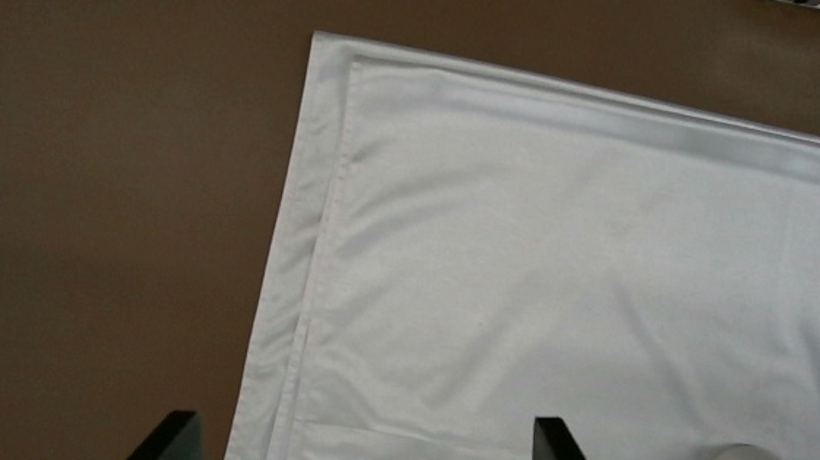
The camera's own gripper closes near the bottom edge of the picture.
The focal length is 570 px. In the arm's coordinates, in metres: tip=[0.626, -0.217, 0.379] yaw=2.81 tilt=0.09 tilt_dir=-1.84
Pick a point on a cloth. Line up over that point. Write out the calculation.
Cloth: pixel (507, 247)
Where the gripper would land: (396, 293)
Error right in the image ≈ 0.108 m
Error up in the image ≈ 0.042 m
Image right, in the arm's axes = (cos(yaw), sin(yaw)) = (cos(2.81), sin(2.81)) = (-0.946, 0.326)
Image up, in the arm's axes = (-sin(yaw), cos(yaw)) = (-0.326, -0.946)
Move = error right * image right + error up * image up = 0.108 * (-0.946, 0.326) + 0.042 * (-0.326, -0.946) = (-0.116, -0.005) m
Goal = tip + move = (0.626, -0.217) + (-0.116, -0.005) = (0.510, -0.222) m
Length of the move = sqrt((-0.116)^2 + (-0.005)^2) = 0.116 m
Lined up before moving (within 0.02 m)? 0.116 >= 0.02, so no
